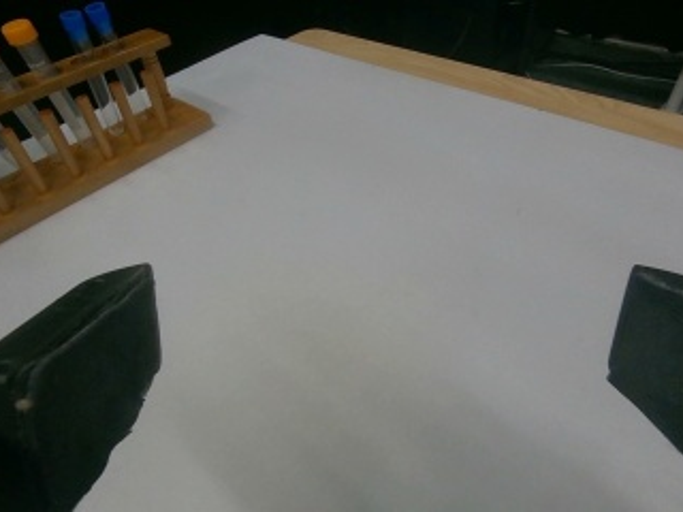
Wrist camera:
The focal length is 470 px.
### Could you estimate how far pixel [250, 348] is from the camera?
272 millimetres or so.

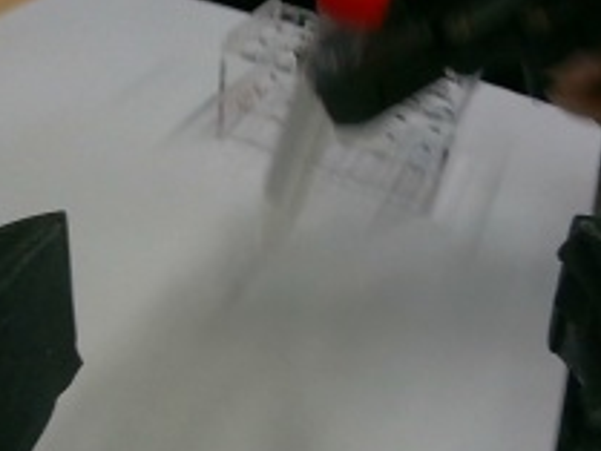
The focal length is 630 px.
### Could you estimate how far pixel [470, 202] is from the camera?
418 millimetres or so.

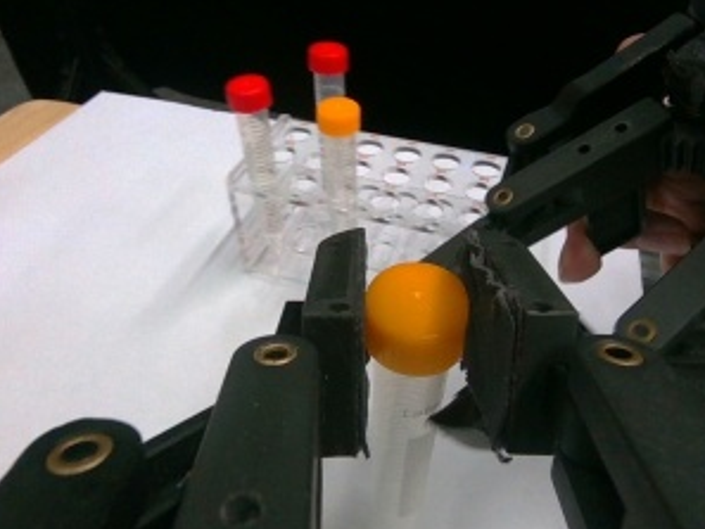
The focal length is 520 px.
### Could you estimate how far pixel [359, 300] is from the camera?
83 millimetres or so.

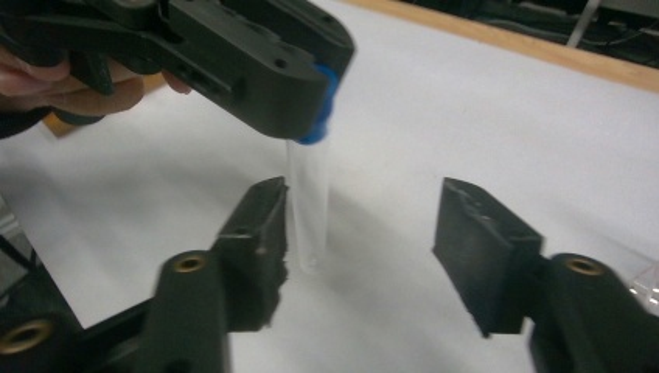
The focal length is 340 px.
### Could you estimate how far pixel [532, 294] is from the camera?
71 millimetres or so.

